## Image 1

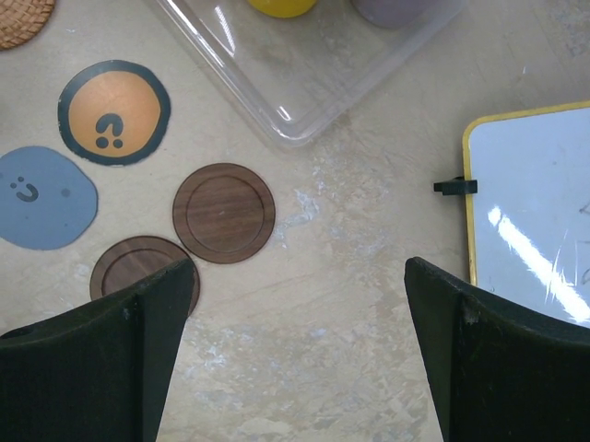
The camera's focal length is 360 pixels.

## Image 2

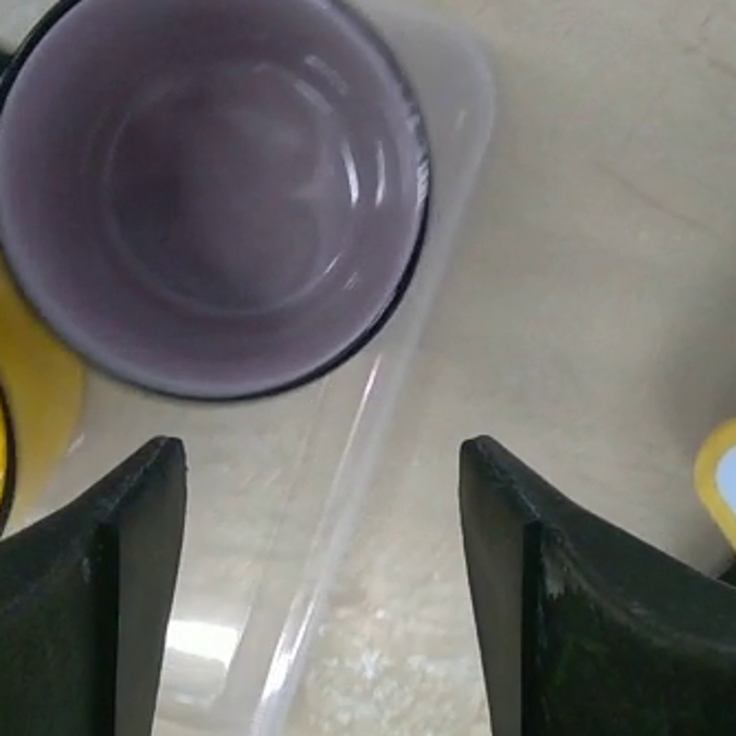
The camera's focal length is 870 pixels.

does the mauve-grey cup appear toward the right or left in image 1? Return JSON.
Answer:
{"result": "right"}
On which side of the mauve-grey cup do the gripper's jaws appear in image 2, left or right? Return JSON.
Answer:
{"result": "right"}
